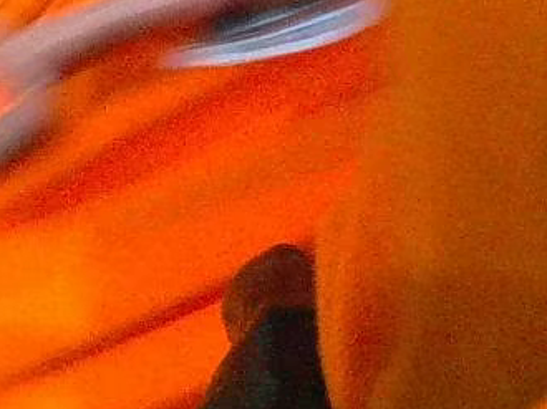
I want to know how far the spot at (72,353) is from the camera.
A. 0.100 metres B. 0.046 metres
A
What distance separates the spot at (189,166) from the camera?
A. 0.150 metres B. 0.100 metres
B
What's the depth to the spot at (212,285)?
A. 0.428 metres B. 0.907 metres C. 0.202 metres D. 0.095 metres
D
